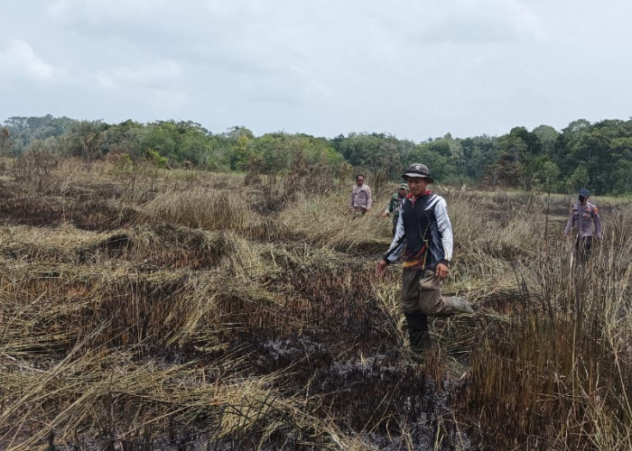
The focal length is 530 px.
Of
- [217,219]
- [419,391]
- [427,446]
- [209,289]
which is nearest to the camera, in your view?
[427,446]

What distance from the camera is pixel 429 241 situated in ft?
13.8

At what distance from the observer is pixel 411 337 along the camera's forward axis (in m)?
4.38

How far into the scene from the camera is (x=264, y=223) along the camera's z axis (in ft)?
31.2

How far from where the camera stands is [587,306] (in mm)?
3076

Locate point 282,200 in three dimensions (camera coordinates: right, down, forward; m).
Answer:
(-0.82, -0.60, 12.84)

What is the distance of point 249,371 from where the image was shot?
3.70 meters

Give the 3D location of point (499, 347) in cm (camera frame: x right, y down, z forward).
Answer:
(123, 82, 356)

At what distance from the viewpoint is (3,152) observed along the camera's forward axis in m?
17.8

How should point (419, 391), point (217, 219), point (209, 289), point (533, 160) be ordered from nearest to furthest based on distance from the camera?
point (419, 391)
point (209, 289)
point (217, 219)
point (533, 160)

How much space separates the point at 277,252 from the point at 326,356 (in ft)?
11.1

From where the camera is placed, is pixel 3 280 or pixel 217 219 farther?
pixel 217 219

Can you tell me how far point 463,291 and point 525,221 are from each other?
16.5 ft

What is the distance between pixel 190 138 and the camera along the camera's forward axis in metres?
38.8

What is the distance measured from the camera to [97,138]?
19938 mm

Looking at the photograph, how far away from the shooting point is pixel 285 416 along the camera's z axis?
2.81 m

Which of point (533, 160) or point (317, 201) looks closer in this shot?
point (317, 201)

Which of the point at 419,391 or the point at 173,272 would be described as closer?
the point at 419,391

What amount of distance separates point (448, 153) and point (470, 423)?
65378 mm

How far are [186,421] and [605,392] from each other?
2.27 m

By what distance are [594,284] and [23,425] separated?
10.5 feet

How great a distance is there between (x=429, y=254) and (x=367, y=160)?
9.99 m

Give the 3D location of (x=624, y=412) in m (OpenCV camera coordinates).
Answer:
(1.58, 0.96, 2.73)
